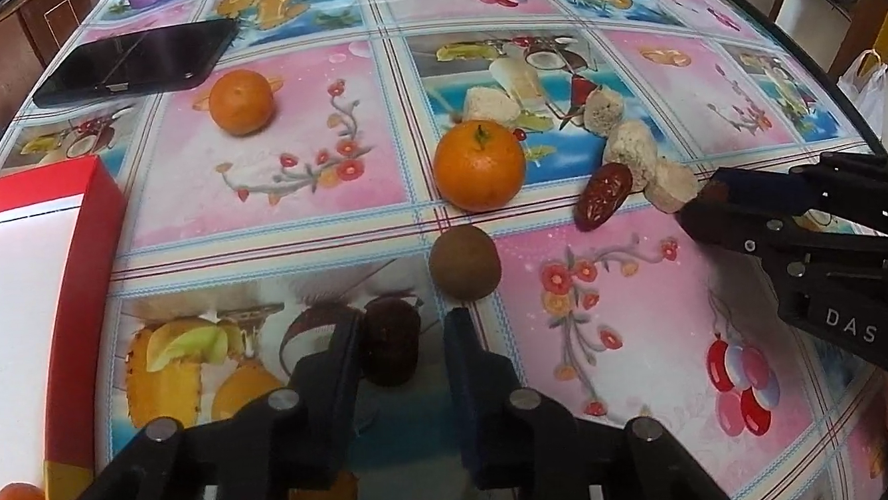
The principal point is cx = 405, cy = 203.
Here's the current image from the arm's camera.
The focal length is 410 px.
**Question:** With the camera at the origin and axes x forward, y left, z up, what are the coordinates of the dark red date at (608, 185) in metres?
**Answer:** (0.146, -0.081, 0.012)

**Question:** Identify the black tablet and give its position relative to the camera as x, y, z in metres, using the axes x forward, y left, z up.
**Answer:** (0.224, 0.148, 0.104)

